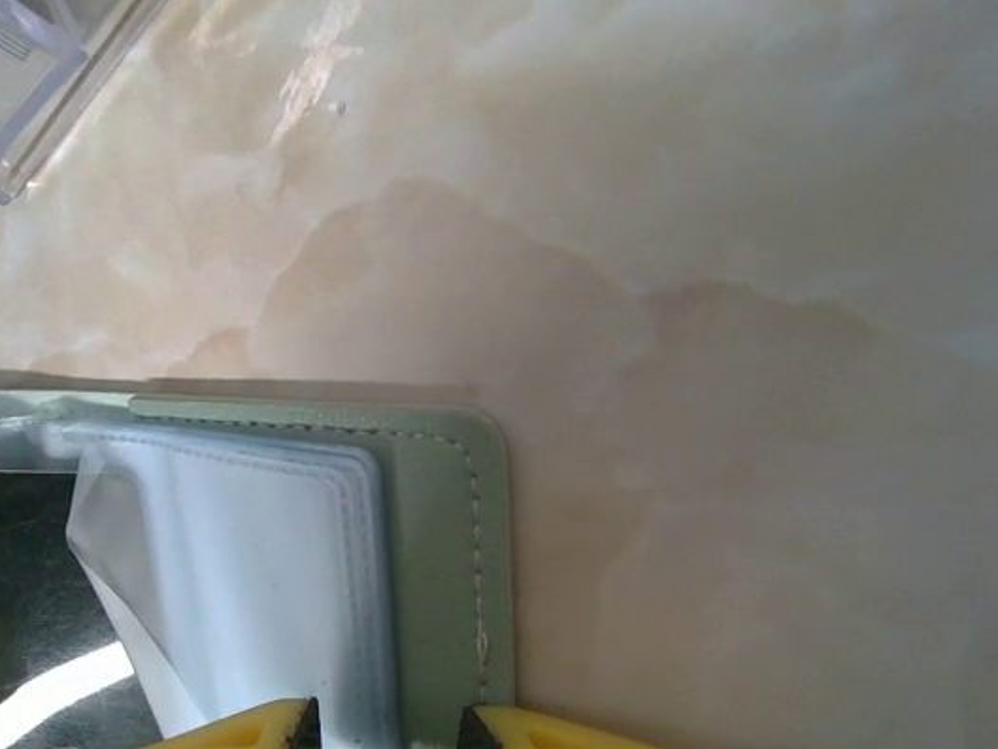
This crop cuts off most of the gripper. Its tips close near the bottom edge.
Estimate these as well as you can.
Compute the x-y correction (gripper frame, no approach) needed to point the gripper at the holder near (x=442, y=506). right: 5 millimetres, up: 29 millimetres
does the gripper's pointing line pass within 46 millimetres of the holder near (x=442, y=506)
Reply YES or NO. YES
